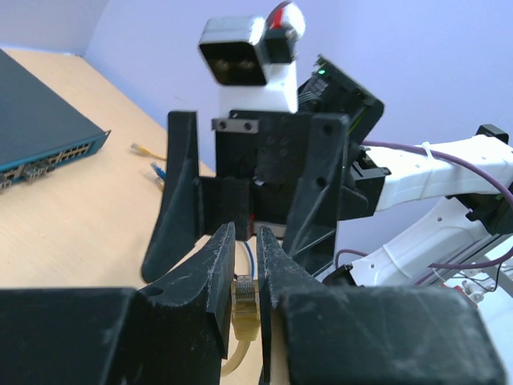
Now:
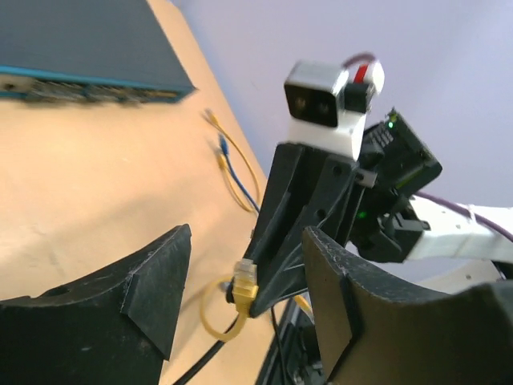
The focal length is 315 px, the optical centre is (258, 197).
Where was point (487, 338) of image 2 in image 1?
on the gripper
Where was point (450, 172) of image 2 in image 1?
[393, 106]
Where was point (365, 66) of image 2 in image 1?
moved
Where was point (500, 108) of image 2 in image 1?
[414, 25]
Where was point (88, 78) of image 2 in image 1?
out of view
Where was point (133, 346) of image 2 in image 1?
on the gripper
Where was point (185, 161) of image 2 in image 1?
[120, 206]
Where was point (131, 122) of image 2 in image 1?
[43, 195]
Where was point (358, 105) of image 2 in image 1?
moved
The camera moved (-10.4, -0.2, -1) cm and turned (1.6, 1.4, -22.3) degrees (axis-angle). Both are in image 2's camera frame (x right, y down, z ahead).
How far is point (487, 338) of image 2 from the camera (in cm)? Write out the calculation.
In image 1: it moves with the camera, so can't triangulate
Depth by eye ≈ 3.4 cm
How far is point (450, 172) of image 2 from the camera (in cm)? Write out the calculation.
In image 1: (393, 106)
Lens distortion: small
Corrected for the turn = (393, 106) rotated by (-1.6, -1.4, 22.3) degrees = (406, 172)
Parallax in x = 406 - 450 = -44 px
Pixels from centre = 406 - 258 = 148 px
Depth = (focal length * move right - pixels from centre * move ahead) / parallax = (315 * (-10.4) - 148 * (-1)) / (-44) = (-3276 - (-148)) / (-44) = -3128 / (-44) = 71.1 cm
